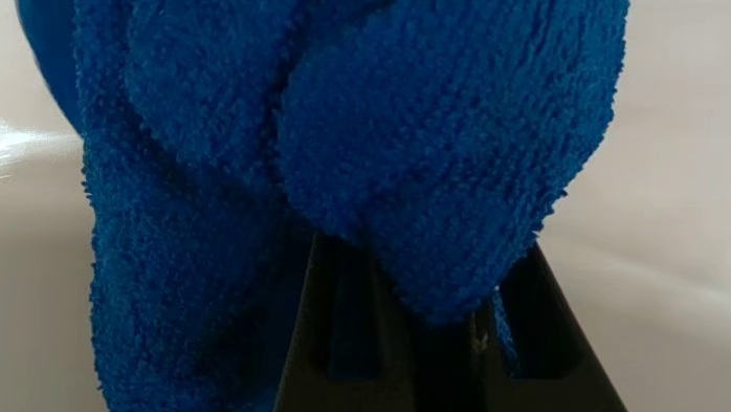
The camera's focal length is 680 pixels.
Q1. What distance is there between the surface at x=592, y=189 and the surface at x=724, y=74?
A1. about 2.2 inches

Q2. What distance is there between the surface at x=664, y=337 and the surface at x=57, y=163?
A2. about 8.2 inches

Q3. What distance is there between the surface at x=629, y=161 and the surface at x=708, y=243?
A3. about 1.5 inches

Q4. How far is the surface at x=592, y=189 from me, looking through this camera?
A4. about 9.3 inches

